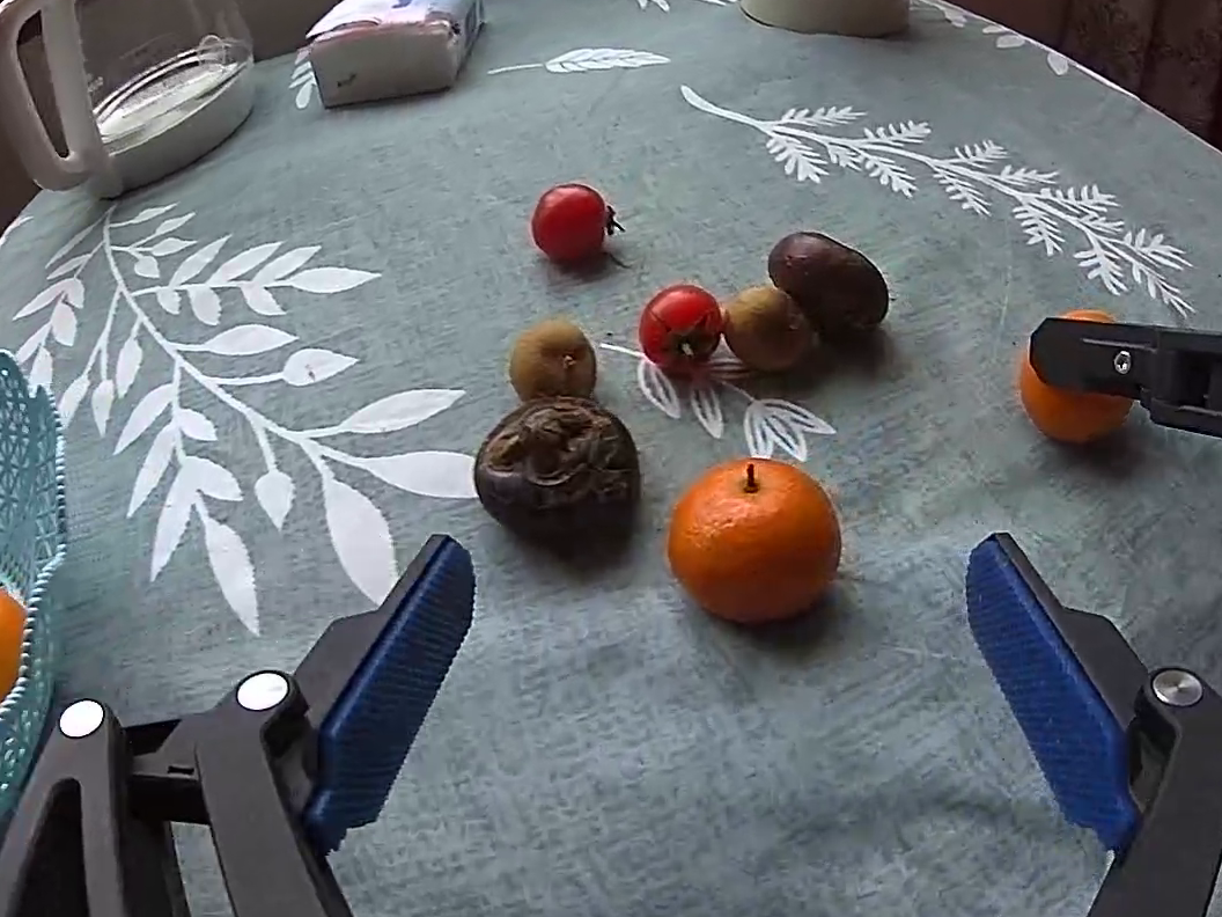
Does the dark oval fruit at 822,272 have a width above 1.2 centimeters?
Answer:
yes
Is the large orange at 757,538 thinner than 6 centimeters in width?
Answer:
yes
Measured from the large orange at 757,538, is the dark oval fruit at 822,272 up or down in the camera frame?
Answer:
up
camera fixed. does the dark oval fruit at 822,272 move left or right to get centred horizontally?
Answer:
left
